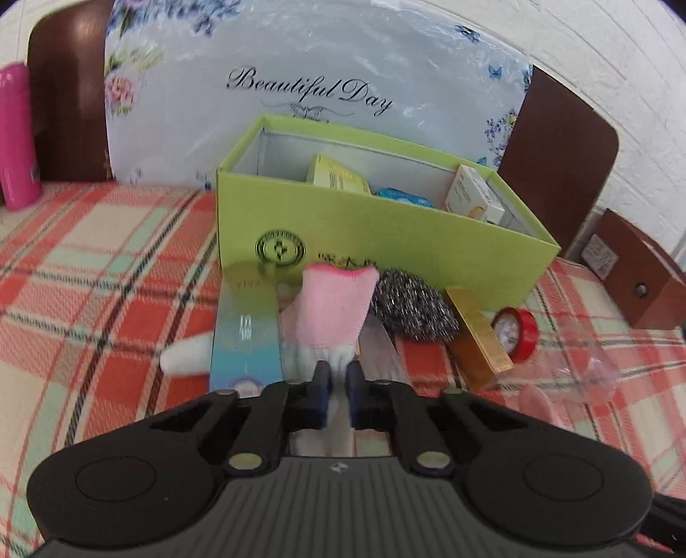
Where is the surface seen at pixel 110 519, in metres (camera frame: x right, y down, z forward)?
(-0.040, 0.040, 0.034)

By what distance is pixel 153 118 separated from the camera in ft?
0.91

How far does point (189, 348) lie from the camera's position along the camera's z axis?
6.82 inches

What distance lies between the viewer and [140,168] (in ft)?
1.05

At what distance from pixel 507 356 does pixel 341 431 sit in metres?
0.15

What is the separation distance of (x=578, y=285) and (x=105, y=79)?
26.49 inches

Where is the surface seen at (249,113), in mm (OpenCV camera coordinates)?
(-95, -188, 294)

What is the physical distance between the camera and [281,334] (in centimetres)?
18.1

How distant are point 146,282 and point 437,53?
353mm

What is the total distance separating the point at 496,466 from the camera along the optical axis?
0.05 meters

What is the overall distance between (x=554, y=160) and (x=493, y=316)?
253mm

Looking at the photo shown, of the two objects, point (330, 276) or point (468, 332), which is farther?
point (468, 332)

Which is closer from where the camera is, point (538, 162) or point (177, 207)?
point (177, 207)

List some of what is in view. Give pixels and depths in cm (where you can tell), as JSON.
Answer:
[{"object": "tall blue-to-gold gradient box", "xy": [246, 326], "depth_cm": 17.9}, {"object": "blue packet", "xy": [402, 198]}, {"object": "steel-wool scourer", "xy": [413, 309], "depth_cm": 21.5}, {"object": "gold rectangular box", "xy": [479, 335], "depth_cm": 21.8}, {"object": "yellow carton", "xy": [338, 176], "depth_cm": 29.9}, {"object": "white carton", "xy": [474, 195], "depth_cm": 27.7}]

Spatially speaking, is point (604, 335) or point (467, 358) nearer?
point (467, 358)

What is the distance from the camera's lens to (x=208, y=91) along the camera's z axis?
0.27m

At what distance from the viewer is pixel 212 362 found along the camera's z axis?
0.16 metres

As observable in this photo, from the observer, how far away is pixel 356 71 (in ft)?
0.88
